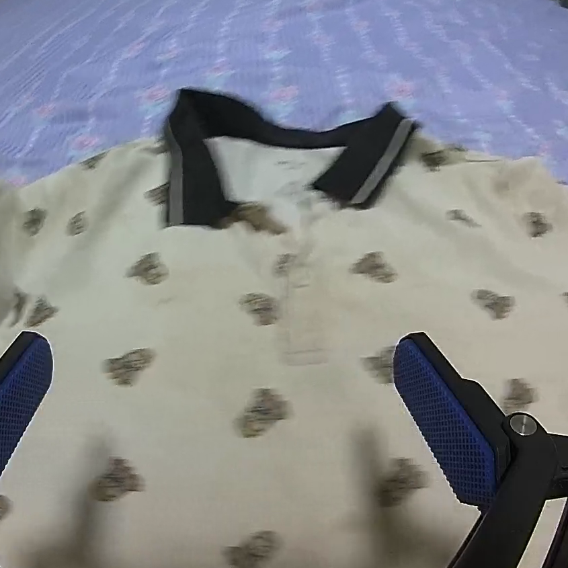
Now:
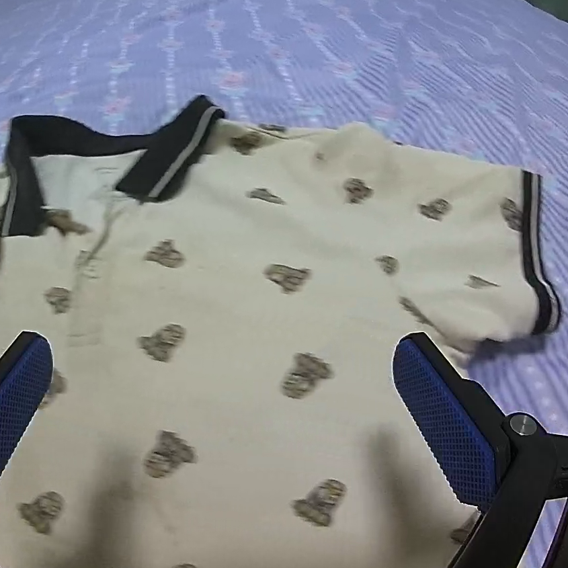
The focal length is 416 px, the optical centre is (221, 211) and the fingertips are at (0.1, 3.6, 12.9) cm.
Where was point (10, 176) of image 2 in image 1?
[170, 154]
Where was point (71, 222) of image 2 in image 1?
[268, 220]
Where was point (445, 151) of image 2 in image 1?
out of view
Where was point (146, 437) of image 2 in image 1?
[379, 464]
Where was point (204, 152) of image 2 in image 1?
[400, 162]
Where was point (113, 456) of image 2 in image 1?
[348, 483]
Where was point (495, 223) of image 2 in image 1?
out of view
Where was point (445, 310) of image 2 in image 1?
out of view
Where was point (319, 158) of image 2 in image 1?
[502, 186]
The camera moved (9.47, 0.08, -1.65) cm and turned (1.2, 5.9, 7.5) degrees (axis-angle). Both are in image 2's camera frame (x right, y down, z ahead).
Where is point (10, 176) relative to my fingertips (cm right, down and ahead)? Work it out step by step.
Same point in image 1: (170, 154)
Lens distortion: too large to triangulate
Estimated depth: about 28.6 cm
Right of the camera: about -16.0 cm
Down from the camera: about -2.7 cm
From the fingertips = (right, down, depth) - fingertips = (-16.0, -2.7, 28.6) - (0.1, 3.6, 12.9) = (-16.1, -6.3, 15.7) cm
Would the fingertips close on that exact spot? no
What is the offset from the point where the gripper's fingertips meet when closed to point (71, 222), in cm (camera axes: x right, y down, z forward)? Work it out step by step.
Same point in image 1: (268, 220)
Lens distortion: small
With the camera's turn undone = (268, 220) rotated by (-1.2, -5.9, -7.5) degrees = (226, 225)
Disparity in x = 226 - 71 = 155 px
Pixels from centre = 226 - 221 = 5 px
Depth = (focal length * move right - pixels from centre * move ahead) / disparity = (416 * 9.47 - 5 * (-1.65)) / 155 = (3939.52 - (-8.25)) / 155 = 3947.77 / 155 = 25.5 cm
Right of the camera: about -9.6 cm
Down from the camera: about 0.7 cm
From the fingertips = (right, down, depth) - fingertips = (-9.6, 0.7, 25.5) - (0.1, 3.6, 12.9) = (-9.7, -2.9, 12.6) cm
Would the fingertips close on that exact spot? no
